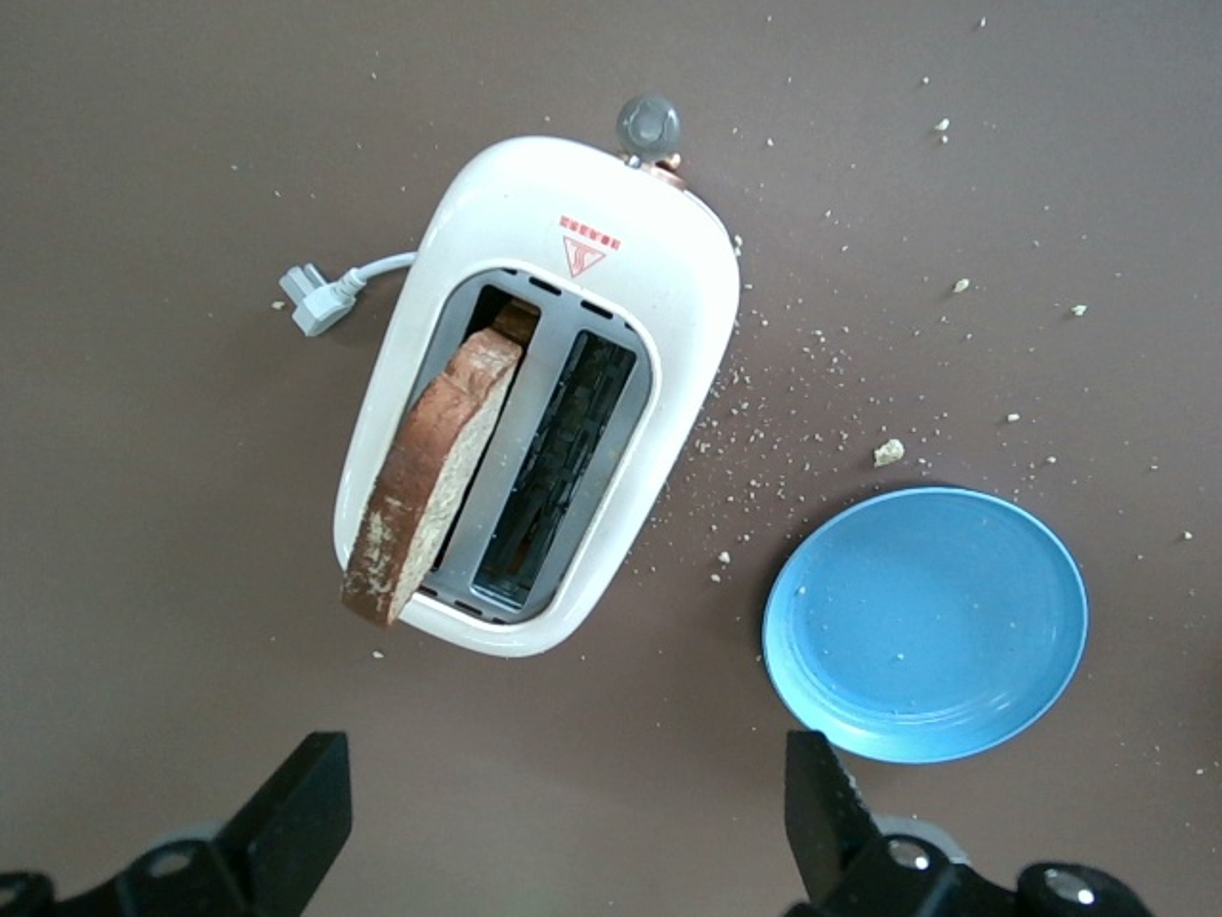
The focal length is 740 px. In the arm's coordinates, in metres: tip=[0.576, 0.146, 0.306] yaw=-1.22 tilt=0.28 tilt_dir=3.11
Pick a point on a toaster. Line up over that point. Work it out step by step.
Toaster: at (596, 239)
Spot straight below the gripper: (631, 491)
Offset right in the image: about -0.011 m
Offset up in the image: about 0.101 m
Image right, in the arm's axes = (cos(yaw), sin(yaw)) = (cos(-1.22), sin(-1.22)) = (0.344, -0.939)
Image up, in the arm's axes = (-sin(yaw), cos(yaw)) = (0.939, 0.344)
Move = offset right * image right + offset up * image up = -0.011 * (0.344, -0.939) + 0.101 * (0.939, 0.344) = (0.091, 0.045) m
Target = tip + move = (0.576, 0.146) + (0.091, 0.045) = (0.667, 0.191) m
Distance to move = sqrt(0.091^2 + 0.045^2) = 0.102 m
Lined up before the move (within 0.02 m)? 0.102 >= 0.02, so no
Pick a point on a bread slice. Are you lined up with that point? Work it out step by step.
Bread slice: at (443, 434)
Spot straight below the gripper: (631, 491)
Offset right in the image: about -0.054 m
Offset up in the image: about 0.044 m
Image right, in the arm's axes = (cos(yaw), sin(yaw)) = (cos(-1.22), sin(-1.22)) = (0.344, -0.939)
Image up, in the arm's axes = (-sin(yaw), cos(yaw)) = (0.939, 0.344)
Move = offset right * image right + offset up * image up = -0.054 * (0.344, -0.939) + 0.044 * (0.939, 0.344) = (0.023, 0.066) m
Target = tip + move = (0.576, 0.146) + (0.023, 0.066) = (0.599, 0.212) m
Distance to move = sqrt(0.023^2 + 0.066^2) = 0.070 m
Lined up (within 0.02 m)? 0.070 >= 0.02, so no
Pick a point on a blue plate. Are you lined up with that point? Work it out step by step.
Blue plate: at (927, 616)
Spot straight below the gripper: (631, 491)
Offset right in the image: about 0.178 m
Offset up in the image: about -0.145 m
Image right, in the arm's axes = (cos(yaw), sin(yaw)) = (cos(-1.22), sin(-1.22)) = (0.344, -0.939)
Image up, in the arm's axes = (-sin(yaw), cos(yaw)) = (0.939, 0.344)
Move = offset right * image right + offset up * image up = 0.178 * (0.344, -0.939) + (-0.145) * (0.939, 0.344) = (-0.075, -0.217) m
Target = tip + move = (0.576, 0.146) + (-0.075, -0.217) = (0.501, -0.071) m
Distance to move = sqrt((-0.075)^2 + (-0.217)^2) = 0.230 m
Lined up (within 0.02 m)? 0.230 >= 0.02, so no
